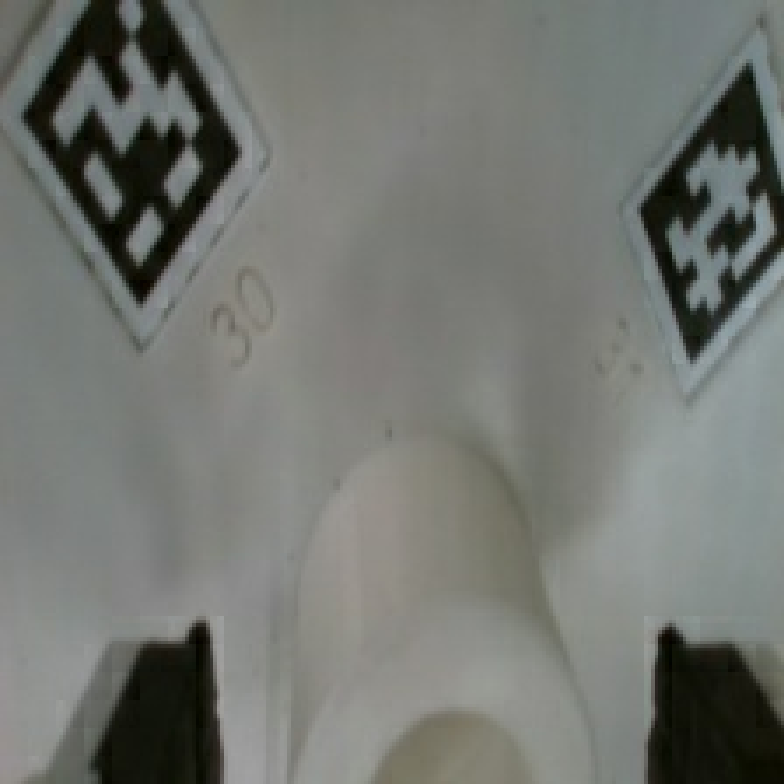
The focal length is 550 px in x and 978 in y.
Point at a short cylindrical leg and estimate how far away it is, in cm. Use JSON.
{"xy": [435, 579], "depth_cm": 7.2}
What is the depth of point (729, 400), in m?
0.097
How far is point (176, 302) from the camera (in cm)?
8.2
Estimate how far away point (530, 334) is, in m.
0.090
